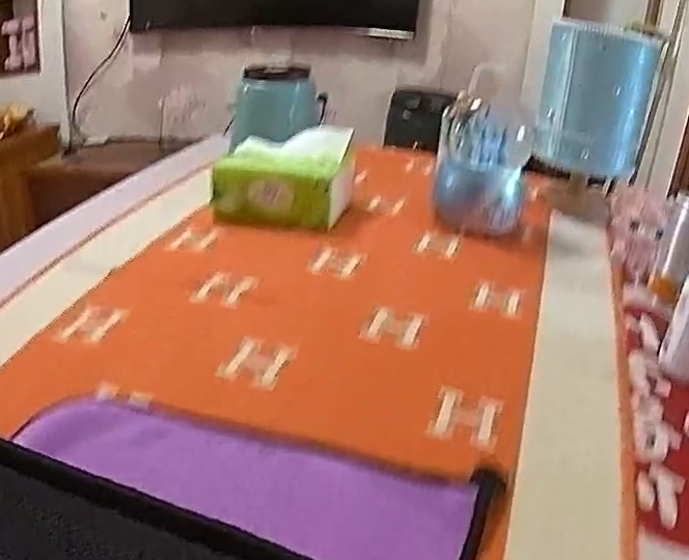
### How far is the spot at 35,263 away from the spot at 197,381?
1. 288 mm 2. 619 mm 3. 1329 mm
1

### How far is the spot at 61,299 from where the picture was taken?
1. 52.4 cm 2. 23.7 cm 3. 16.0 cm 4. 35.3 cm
1

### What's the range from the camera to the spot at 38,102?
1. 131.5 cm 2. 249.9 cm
2

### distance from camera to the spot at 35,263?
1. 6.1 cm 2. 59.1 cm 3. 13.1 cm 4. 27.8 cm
2

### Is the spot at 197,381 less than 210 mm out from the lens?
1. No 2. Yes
1

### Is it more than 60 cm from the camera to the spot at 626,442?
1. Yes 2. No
2

